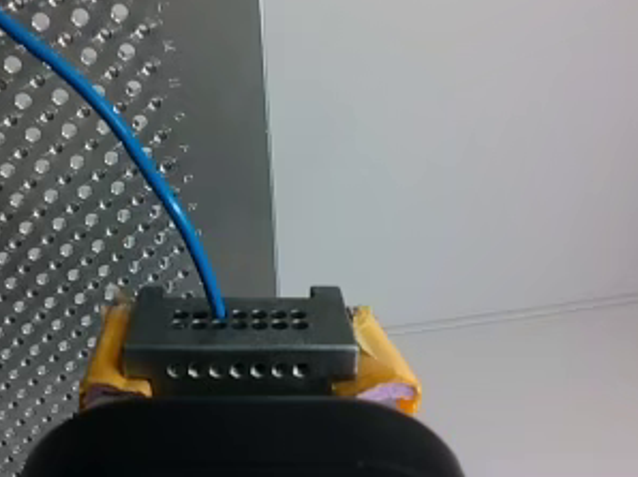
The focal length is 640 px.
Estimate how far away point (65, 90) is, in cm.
35.2
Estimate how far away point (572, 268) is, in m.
1.31
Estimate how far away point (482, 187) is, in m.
1.18
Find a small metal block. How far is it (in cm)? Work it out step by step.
Pixel: (279, 349)
Endpoints: (124, 343), (354, 340)
Size in pixels = √((354 − 124)² + (343 − 340)²) = 230 px
Actual size ≈ 4.4 cm
Depth = focal length × actual size ÷ size in pixels = 640 × 4.4 ÷ 230 = 12.2 cm
